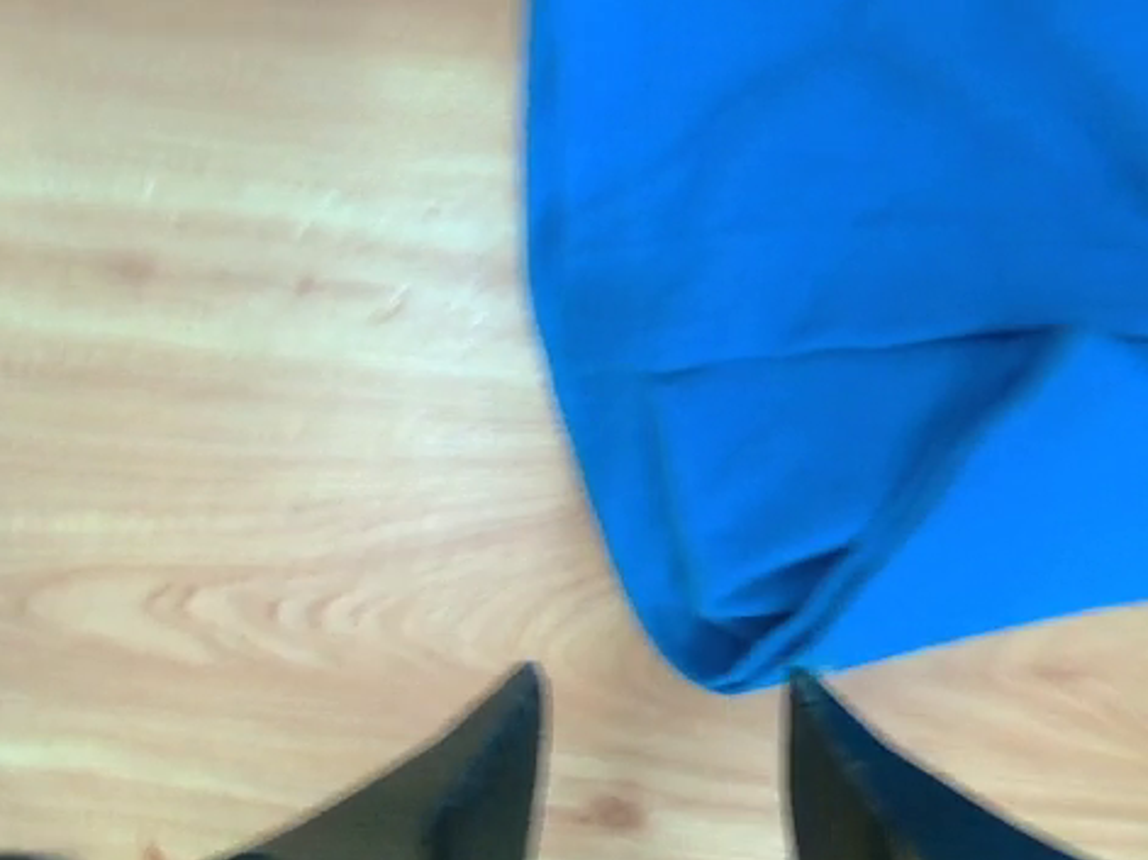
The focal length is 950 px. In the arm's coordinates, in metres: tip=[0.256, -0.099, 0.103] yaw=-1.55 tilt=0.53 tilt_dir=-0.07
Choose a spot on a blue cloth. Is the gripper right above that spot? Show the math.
Blue cloth: at (981, 300)
Going straight down, the gripper lands at: (648, 539)
Gap right in the image: about 0.074 m
Gap up in the image: about 0.054 m
Image right, in the arm's axes = (cos(yaw), sin(yaw)) = (cos(-1.55), sin(-1.55)) = (0.021, -1.000)
Image up, in the arm's axes = (-sin(yaw), cos(yaw)) = (1.000, 0.021)
Move = gap right * image right + gap up * image up = 0.074 * (0.021, -1.000) + 0.054 * (1.000, 0.021) = (0.056, -0.073) m
New position = tip + move = (0.256, -0.099) + (0.056, -0.073) = (0.312, -0.172) m
Distance to move = sqrt(0.056^2 + (-0.073)^2) = 0.092 m
Lined up (within 0.02 m)? 0.092 >= 0.02, so no
